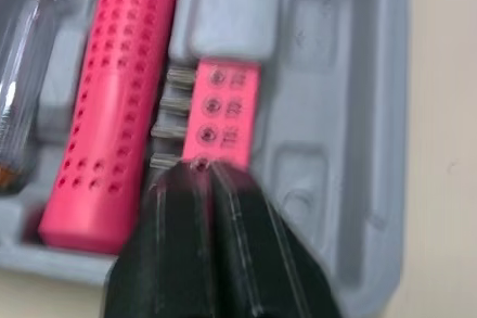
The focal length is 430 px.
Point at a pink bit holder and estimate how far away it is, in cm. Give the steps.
Position in the image: (219, 110)
Edges: (189, 107), (254, 116)
Size in the image = √((254 − 189)² + (116 − 107)²) = 66 px
Real size ≈ 1.6 cm
Depth = focal length × real size / size in the image = 430 × 1.6 / 66 = 10.4 cm
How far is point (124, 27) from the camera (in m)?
0.11
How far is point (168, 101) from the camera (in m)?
0.11
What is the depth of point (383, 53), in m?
0.10
